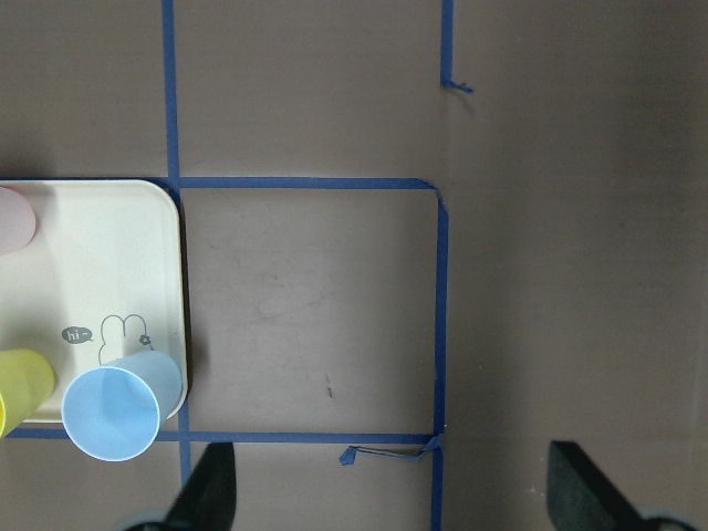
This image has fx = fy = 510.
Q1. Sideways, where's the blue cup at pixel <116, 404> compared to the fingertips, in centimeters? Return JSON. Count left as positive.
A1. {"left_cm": 22.7}

